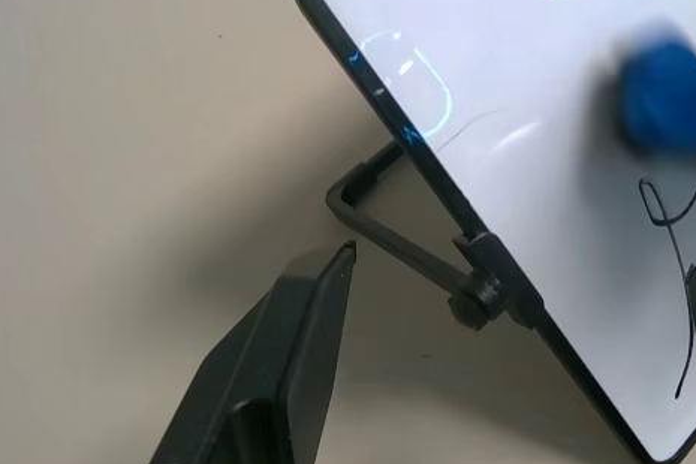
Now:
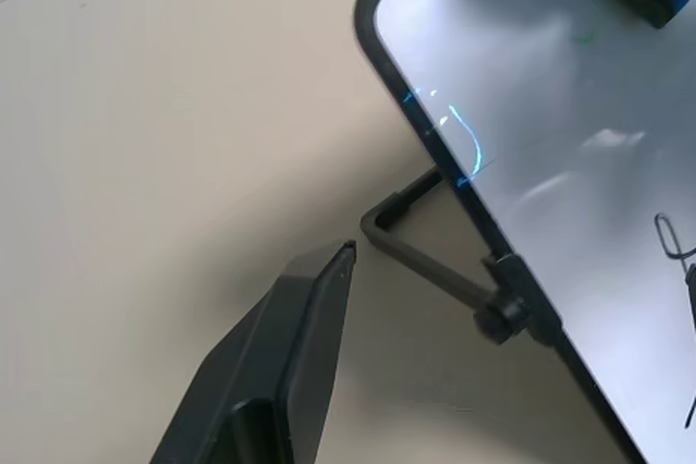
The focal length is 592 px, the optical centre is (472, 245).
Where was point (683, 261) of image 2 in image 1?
[669, 227]
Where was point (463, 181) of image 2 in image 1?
[427, 157]
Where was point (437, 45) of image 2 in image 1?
[390, 4]
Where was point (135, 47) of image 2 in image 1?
[65, 13]
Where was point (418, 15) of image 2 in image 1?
out of view
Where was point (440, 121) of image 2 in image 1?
[398, 91]
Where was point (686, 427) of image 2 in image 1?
[675, 397]
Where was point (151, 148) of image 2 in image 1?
[93, 127]
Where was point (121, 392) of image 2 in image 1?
[81, 392]
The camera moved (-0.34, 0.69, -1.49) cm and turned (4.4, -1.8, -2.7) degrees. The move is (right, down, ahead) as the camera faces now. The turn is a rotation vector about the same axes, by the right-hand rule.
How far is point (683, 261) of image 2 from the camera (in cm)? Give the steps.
Match in image 1: (669, 227)
Lens distortion: small
Without the rotation = (669, 227) rotated by (-4.4, 1.8, 2.7) degrees = (690, 282)
Disparity in y = 282 - 261 = 21 px
Pixels from centre = 282 - 245 = 37 px
Depth = (focal length × move down - pixels from centre × move ahead) / disparity = (592 × 0.69 - 37 × (-1.49)) / 21 = (408.48 - (-55.13)) / 21 = 463.61 / 21 = 22.1 cm
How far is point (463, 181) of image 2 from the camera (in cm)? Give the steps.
Match in image 1: (427, 157)
Lens distortion: small
Without the rotation = (427, 157) rotated by (-4.4, 1.8, 2.7) degrees = (449, 202)
Disparity in y = 202 - 181 = 21 px
Pixels from centre = 202 - 245 = -43 px
Depth = (focal length × move down - pixels from centre × move ahead) / disparity = (592 × 0.69 - (-43) × (-1.49)) / 21 = (408.48 - 64.07) / 21 = 344.41 / 21 = 16.4 cm
